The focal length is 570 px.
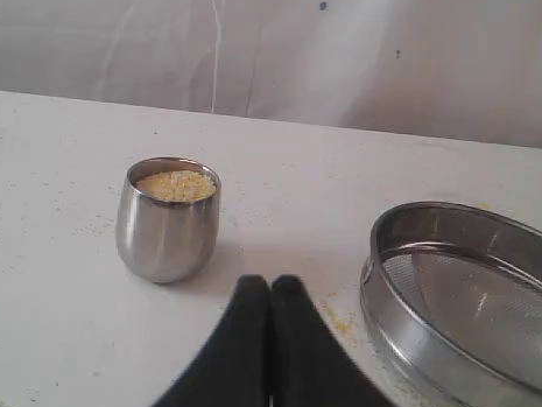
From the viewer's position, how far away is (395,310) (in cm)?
38.0

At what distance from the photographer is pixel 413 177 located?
670 mm

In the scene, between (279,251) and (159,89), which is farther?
(159,89)

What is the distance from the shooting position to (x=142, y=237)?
1.280 ft

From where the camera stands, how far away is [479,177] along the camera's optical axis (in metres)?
0.70

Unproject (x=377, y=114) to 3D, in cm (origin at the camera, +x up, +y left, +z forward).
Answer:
(12.8, -15.3, 82.5)

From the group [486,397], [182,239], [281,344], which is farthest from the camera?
[182,239]

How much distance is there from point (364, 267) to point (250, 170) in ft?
0.62

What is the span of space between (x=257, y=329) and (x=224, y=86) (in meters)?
0.73

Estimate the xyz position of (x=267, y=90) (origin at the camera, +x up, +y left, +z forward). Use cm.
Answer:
(16.0, 0.5, 80.2)

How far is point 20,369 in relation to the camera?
34.5 centimetres

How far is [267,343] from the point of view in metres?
0.09

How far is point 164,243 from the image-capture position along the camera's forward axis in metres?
0.39

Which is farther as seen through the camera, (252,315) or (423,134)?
(423,134)

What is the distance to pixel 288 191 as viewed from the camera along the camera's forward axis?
0.59m

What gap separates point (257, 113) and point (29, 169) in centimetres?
36.3

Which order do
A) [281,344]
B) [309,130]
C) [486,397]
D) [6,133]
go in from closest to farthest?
1. [281,344]
2. [486,397]
3. [6,133]
4. [309,130]

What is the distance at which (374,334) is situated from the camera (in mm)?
413

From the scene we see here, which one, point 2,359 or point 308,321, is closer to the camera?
point 308,321

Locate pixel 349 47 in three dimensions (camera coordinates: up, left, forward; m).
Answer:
(0.214, -0.107, 0.775)

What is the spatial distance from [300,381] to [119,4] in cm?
73.5

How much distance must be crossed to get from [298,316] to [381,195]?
1.733 feet

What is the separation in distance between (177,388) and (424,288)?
41.3 centimetres
